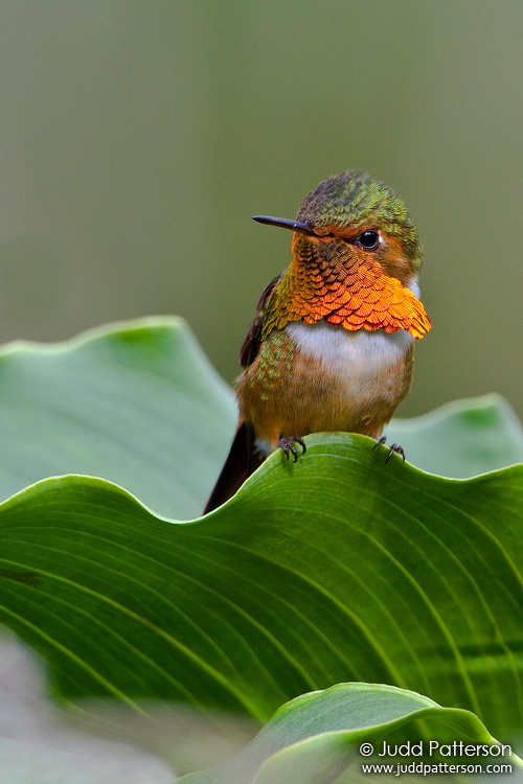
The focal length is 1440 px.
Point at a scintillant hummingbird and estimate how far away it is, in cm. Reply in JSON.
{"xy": [331, 325], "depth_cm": 22.0}
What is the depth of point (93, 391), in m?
0.251
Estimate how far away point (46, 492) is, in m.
0.167
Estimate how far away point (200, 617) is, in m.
0.184
